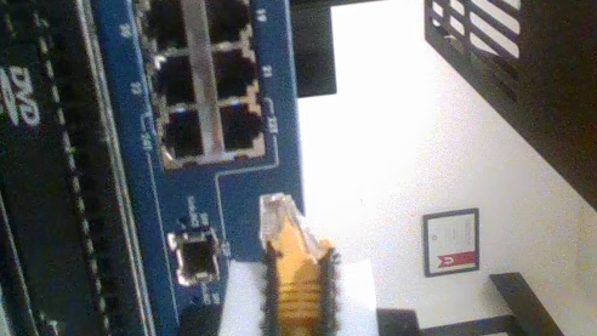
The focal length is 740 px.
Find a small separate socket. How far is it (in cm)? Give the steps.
Pixel: (197, 249)
Opposite edges: (176, 260), (220, 252)
Span in pixels = √((220 - 176)² + (260 - 252)²) = 45 px
Actual span ≈ 1.2 cm
Depth = focal length × actual span / span in pixels = 740 × 1.2 / 45 = 19.7 cm
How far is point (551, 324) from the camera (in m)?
3.815
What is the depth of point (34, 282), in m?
0.178
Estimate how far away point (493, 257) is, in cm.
414.5
